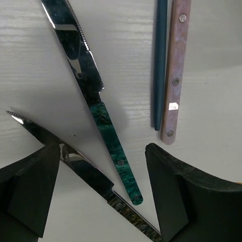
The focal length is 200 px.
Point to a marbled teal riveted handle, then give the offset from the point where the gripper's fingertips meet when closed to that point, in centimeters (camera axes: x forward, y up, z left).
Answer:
(116, 152), offset (2.5, -0.9, -1.0)

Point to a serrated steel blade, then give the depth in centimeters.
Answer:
[74, 163], 16.8 centimeters

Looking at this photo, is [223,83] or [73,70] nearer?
[73,70]

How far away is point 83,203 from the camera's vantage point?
191 mm

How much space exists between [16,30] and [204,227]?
0.14 metres

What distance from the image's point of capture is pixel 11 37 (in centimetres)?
12.4

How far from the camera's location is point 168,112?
17.1 cm

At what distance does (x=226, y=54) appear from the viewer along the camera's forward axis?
0.17 metres

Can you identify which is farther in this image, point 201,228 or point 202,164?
point 202,164

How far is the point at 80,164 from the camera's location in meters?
0.17

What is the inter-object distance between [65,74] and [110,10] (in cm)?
5.4

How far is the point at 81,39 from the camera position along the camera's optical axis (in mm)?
135

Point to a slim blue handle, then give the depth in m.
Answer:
(160,66), 0.156 m

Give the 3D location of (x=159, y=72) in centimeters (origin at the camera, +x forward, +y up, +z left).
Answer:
(15.7, 3.8, -3.0)

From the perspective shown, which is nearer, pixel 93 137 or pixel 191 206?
pixel 191 206

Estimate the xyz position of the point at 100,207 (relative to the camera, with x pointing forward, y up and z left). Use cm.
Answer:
(19.8, -8.9, 2.0)

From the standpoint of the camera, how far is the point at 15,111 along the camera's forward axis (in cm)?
14.2

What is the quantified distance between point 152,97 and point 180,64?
0.03 metres

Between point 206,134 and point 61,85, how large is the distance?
0.478ft

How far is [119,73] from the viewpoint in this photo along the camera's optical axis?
0.15 meters
